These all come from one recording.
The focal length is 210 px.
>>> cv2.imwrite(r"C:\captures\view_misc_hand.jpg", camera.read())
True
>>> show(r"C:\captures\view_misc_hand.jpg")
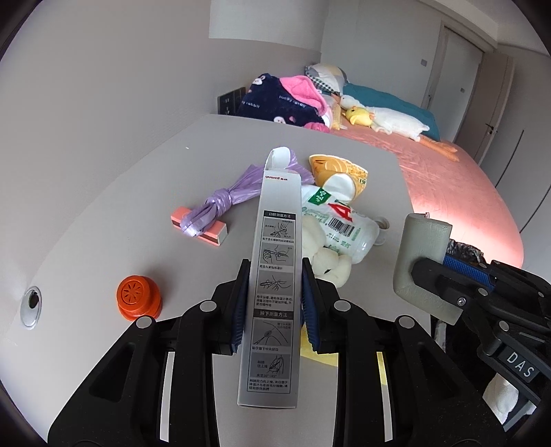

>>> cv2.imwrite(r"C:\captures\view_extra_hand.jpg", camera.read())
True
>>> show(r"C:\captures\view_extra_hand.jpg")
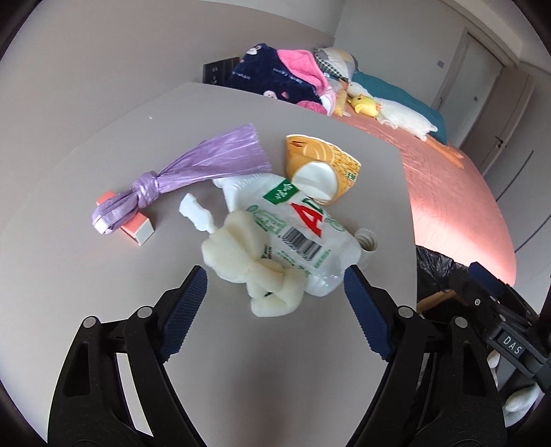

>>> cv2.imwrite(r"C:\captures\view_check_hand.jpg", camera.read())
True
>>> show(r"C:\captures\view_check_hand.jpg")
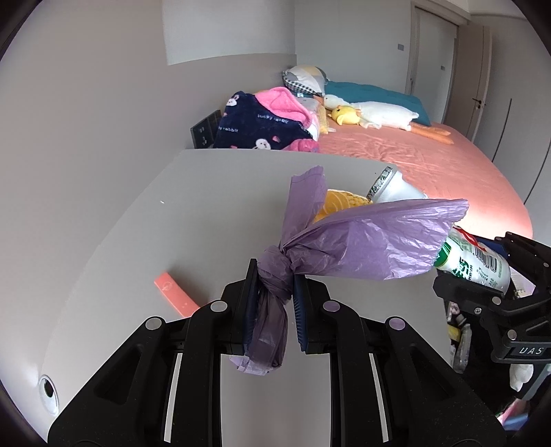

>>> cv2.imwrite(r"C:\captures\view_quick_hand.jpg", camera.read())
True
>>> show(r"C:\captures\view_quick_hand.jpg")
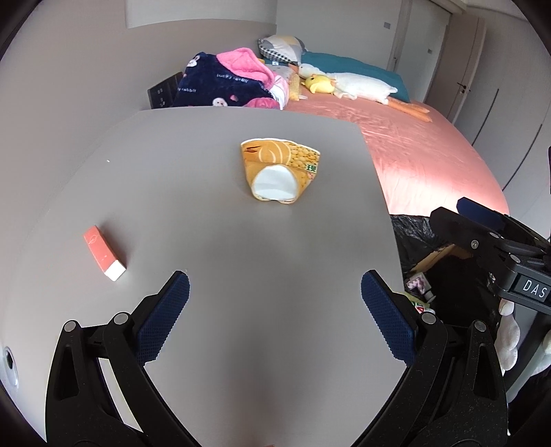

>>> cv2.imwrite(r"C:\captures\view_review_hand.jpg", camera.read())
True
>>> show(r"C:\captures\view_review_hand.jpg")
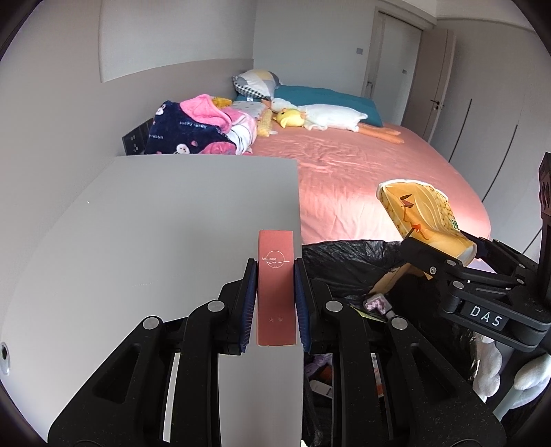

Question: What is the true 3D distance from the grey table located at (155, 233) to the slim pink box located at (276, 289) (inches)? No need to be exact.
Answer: 9 inches.

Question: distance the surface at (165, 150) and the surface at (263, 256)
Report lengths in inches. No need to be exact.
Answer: 23 inches.

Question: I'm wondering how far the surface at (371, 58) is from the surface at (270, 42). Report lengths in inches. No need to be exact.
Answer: 85 inches.

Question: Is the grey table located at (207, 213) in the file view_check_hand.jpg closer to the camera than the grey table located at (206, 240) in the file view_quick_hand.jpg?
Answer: No.

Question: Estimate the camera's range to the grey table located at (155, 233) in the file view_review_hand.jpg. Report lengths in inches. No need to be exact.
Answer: 11 inches.

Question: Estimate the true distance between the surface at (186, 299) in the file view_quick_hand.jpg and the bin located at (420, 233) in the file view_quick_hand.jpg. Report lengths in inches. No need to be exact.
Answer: 16 inches.

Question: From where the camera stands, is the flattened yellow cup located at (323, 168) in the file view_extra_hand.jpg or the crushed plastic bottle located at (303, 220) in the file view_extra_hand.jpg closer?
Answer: The crushed plastic bottle.

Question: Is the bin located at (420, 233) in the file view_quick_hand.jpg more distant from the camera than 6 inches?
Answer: Yes.

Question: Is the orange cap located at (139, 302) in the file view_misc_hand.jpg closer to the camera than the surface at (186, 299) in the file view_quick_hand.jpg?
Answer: No.

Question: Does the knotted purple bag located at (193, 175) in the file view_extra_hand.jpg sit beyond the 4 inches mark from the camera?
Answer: Yes.

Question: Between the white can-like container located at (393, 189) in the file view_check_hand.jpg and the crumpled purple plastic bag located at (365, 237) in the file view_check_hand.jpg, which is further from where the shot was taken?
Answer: The white can-like container.

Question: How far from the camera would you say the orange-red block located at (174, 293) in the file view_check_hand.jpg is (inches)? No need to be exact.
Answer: 7 inches.

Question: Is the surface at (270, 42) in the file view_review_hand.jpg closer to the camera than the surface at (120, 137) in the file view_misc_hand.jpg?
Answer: No.

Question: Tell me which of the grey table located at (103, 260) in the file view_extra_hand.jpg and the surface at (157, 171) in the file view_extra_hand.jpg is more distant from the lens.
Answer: The surface at (157, 171) in the file view_extra_hand.jpg.

